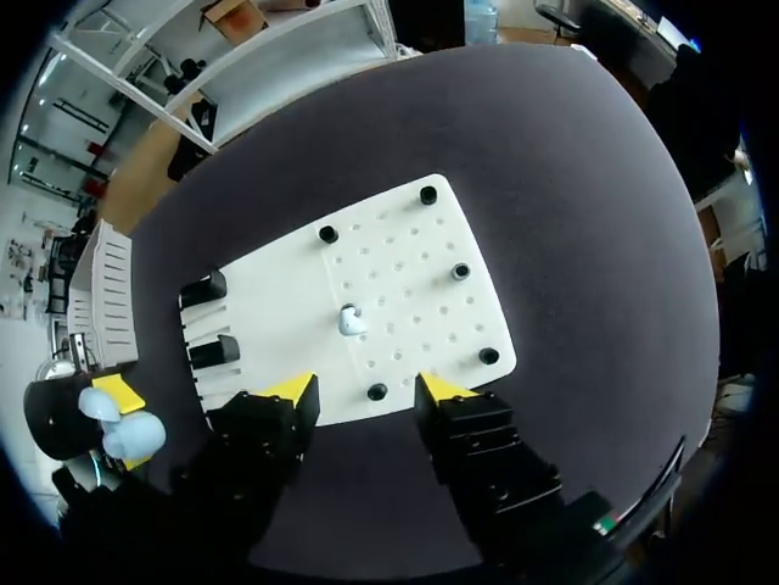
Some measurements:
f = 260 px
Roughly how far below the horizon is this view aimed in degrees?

79 deg.

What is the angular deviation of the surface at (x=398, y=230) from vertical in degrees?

90 deg.

